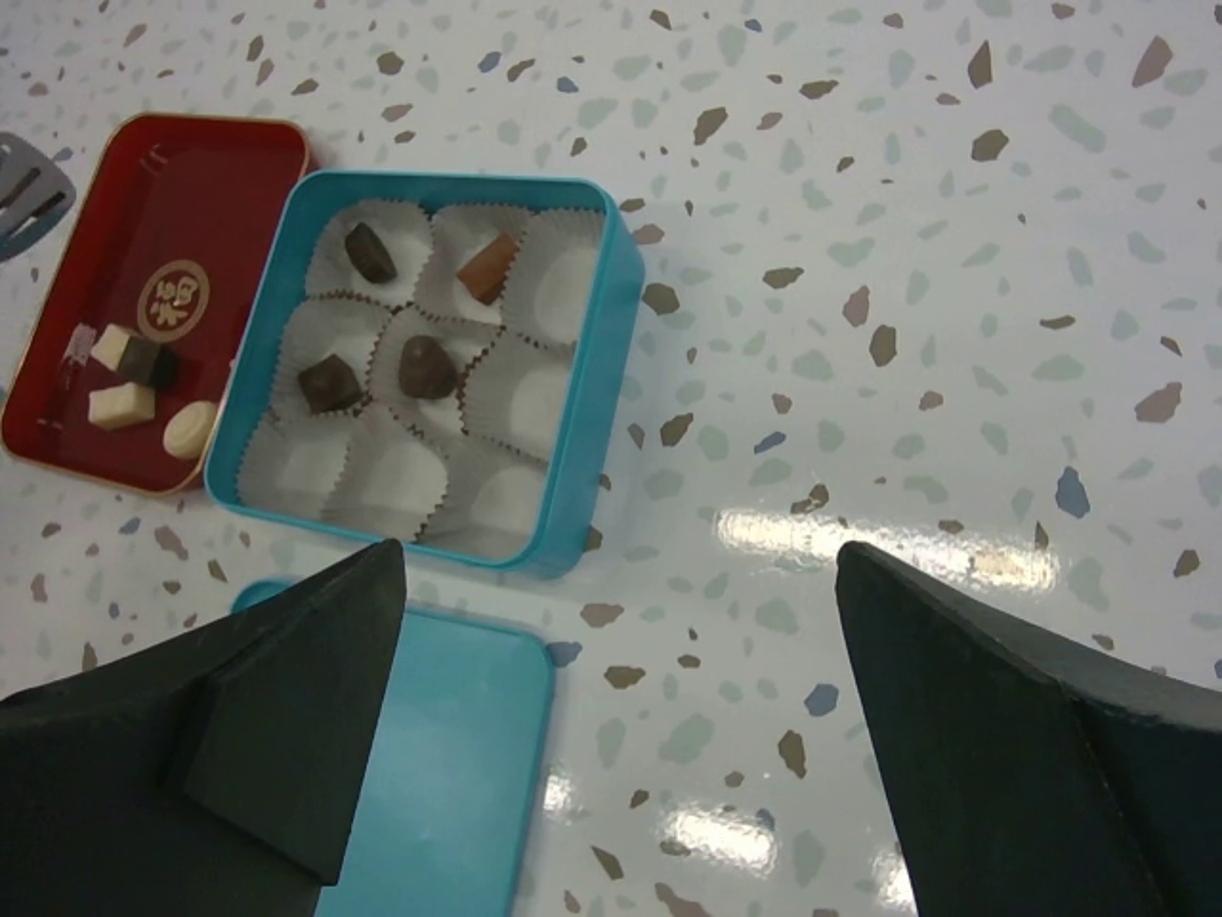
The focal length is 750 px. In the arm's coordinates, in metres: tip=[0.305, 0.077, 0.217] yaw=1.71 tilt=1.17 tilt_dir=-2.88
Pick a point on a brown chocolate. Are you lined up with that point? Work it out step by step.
Brown chocolate: at (426, 367)
Where the gripper would land if lowered vertically: (745, 629)
Error right in the picture ≈ -0.155 m
Error up in the picture ≈ 0.133 m
Picture right, in the arm's axes = (cos(yaw), sin(yaw)) = (cos(1.71), sin(1.71)) = (-0.139, 0.990)
Picture up, in the arm's axes = (-sin(yaw), cos(yaw)) = (-0.990, -0.139)
Move = error right · picture right + error up · picture up = -0.155 · (-0.139, 0.990) + 0.133 · (-0.990, -0.139) = (-0.110, -0.172) m
Goal = tip + move = (0.305, 0.077) + (-0.110, -0.172) = (0.195, -0.095) m
Distance to move = √((-0.110)² + (-0.172)²) = 0.204 m
Lined up (within 0.02 m)? 0.204 ≥ 0.02, so no
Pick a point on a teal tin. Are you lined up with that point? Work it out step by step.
Teal tin: at (325, 191)
Where the gripper would land if lowered vertically: (745, 629)
Error right in the picture ≈ -0.209 m
Error up in the picture ≈ 0.230 m
Picture right, in the arm's axes = (cos(yaw), sin(yaw)) = (cos(1.71), sin(1.71)) = (-0.139, 0.990)
Picture up, in the arm's axes = (-sin(yaw), cos(yaw)) = (-0.990, -0.139)
Move = error right · picture right + error up · picture up = -0.209 · (-0.139, 0.990) + 0.230 · (-0.990, -0.139) = (-0.199, -0.239) m
Goal = tip + move = (0.305, 0.077) + (-0.199, -0.239) = (0.106, -0.162) m
Distance to move = √((-0.199)² + (-0.239)²) = 0.311 m
Lined up (within 0.02 m)? 0.311 ≥ 0.02, so no
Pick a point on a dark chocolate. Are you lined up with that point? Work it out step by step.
Dark chocolate: at (371, 258)
Where the gripper would land if lowered vertically: (745, 629)
Error right in the picture ≈ -0.196 m
Error up in the picture ≈ 0.203 m
Picture right, in the arm's axes = (cos(yaw), sin(yaw)) = (cos(1.71), sin(1.71)) = (-0.139, 0.990)
Picture up, in the arm's axes = (-sin(yaw), cos(yaw)) = (-0.990, -0.139)
Move = error right · picture right + error up · picture up = -0.196 · (-0.139, 0.990) + 0.203 · (-0.990, -0.139) = (-0.174, -0.222) m
Goal = tip + move = (0.305, 0.077) + (-0.174, -0.222) = (0.131, -0.145) m
Distance to move = √((-0.174)² + (-0.222)²) = 0.282 m
Lined up (within 0.02 m)? 0.282 ≥ 0.02, so no
